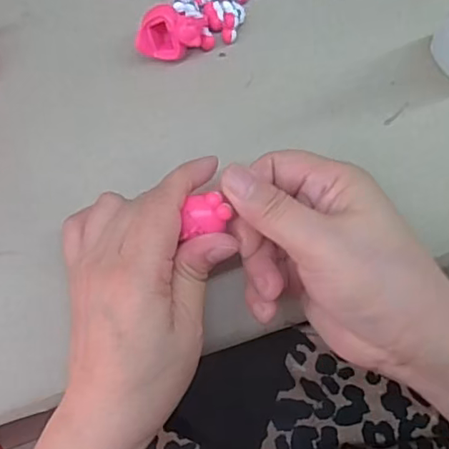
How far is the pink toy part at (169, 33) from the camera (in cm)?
29.1
